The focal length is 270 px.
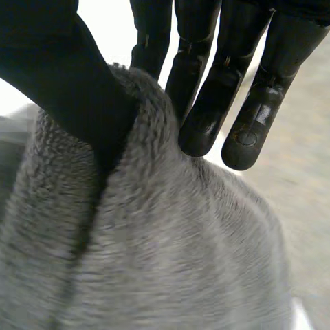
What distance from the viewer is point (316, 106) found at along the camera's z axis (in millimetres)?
680

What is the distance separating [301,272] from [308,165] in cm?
24.0

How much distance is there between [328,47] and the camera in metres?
0.717

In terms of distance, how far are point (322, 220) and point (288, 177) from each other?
0.122m

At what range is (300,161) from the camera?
0.656 metres

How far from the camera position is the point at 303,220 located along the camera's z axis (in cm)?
60.7

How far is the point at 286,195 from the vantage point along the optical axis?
64.8cm

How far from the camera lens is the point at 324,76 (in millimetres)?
696

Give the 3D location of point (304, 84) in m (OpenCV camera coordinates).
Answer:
(0.368, -0.212, 0.722)

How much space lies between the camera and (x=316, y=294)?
1.788ft

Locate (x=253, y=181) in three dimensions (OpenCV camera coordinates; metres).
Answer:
(0.229, 0.044, 0.712)

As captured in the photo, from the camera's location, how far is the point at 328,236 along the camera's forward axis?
56.8 cm

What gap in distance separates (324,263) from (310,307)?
0.298 feet

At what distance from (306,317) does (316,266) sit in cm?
10.0

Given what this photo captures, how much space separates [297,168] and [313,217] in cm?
12.0

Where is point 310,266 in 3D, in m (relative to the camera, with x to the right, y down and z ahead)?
(0.301, 0.210, 0.569)

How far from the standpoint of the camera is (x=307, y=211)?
60.9 centimetres
